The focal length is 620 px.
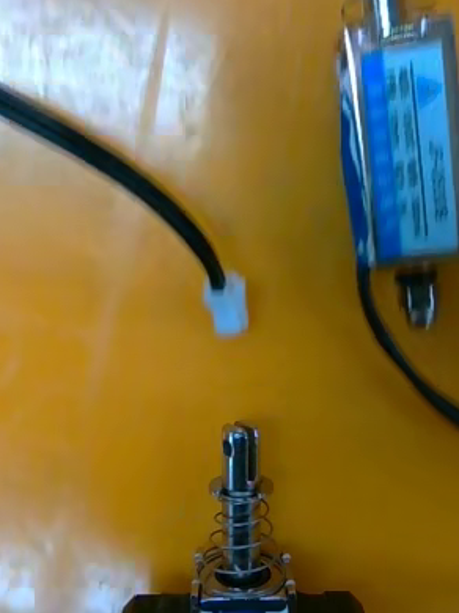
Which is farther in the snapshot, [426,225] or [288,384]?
[288,384]

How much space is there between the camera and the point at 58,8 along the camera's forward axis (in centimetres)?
9.0

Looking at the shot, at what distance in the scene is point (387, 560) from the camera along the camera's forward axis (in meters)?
0.102

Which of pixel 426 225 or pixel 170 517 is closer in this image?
pixel 426 225

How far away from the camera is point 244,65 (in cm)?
8.9

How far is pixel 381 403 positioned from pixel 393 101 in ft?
0.151

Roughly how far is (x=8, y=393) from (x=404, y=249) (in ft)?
0.217

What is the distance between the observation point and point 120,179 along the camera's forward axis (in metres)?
0.092

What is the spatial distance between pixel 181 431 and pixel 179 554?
0.073 ft

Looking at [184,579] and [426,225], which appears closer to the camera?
[426,225]

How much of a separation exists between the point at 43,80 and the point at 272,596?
84 millimetres

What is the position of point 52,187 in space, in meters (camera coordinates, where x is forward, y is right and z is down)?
(0.094, -0.027, -0.018)

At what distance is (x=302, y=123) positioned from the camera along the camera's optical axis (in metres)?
0.090

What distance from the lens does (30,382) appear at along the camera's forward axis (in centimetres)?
10.0

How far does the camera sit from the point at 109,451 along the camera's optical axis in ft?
0.334

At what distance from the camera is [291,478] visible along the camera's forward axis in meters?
0.100

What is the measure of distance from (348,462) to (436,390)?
0.018m

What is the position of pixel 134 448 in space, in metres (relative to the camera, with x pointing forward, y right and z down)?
(0.101, -0.016, 0.023)

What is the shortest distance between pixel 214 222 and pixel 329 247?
18 mm

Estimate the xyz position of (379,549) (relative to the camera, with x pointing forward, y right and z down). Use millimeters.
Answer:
(102, 25, 41)

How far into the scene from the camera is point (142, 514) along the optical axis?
10.4 centimetres
